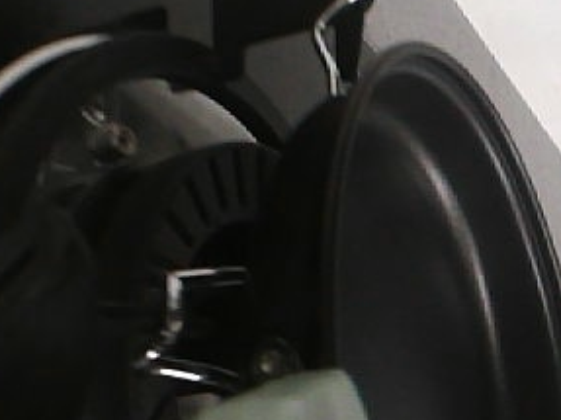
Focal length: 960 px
From where the picture was taken, pixel (249, 110) is about 30.8 cm away.
From where the picture was taken, pixel (442, 67) is about 27.2 cm away.
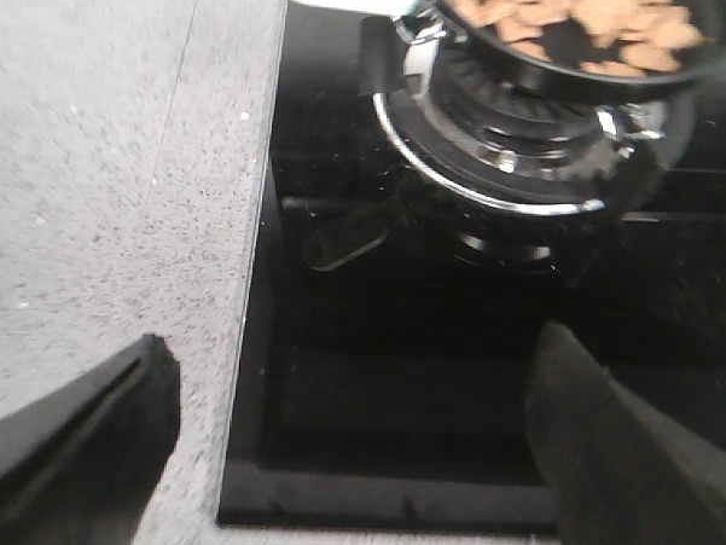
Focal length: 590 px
From where the picture was taken, pixel (125, 157) is about 32.8 cm away.
From where the picture was taken, pixel (480, 228) is about 31.1 cm away.
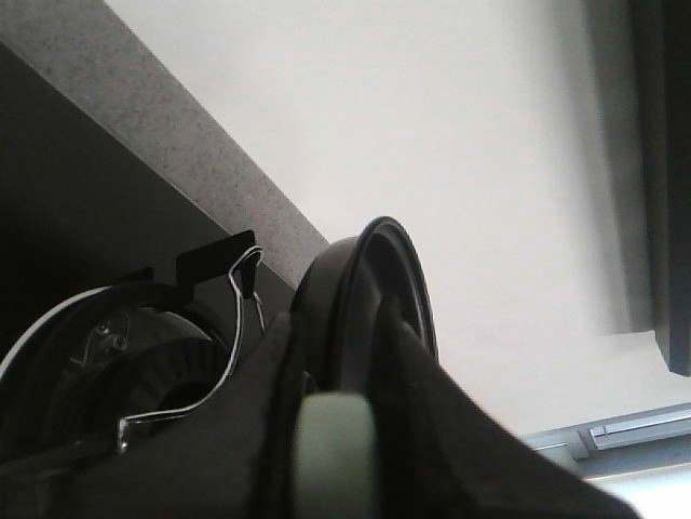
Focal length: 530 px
From where the picture was taken, pixel (18, 150) is about 25.3 cm away.
From where the picture was taken, pixel (116, 385) is about 22.1 cm away.
